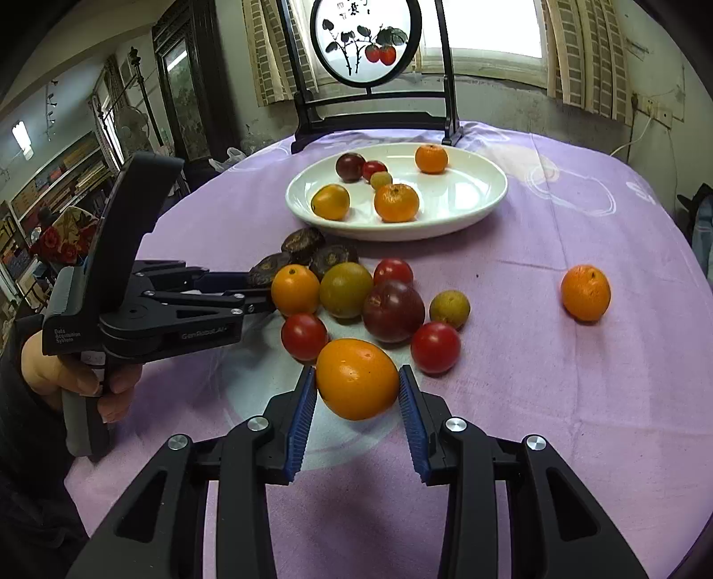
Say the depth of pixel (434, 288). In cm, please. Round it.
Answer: 20 centimeters
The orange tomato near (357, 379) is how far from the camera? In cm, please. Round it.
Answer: 11 centimeters
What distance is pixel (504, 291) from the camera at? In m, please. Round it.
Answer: 0.19 meters
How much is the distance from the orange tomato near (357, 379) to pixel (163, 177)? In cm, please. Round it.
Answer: 13 centimeters
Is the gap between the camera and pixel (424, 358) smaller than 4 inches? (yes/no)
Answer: No
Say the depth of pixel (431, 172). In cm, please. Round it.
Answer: 33 centimeters
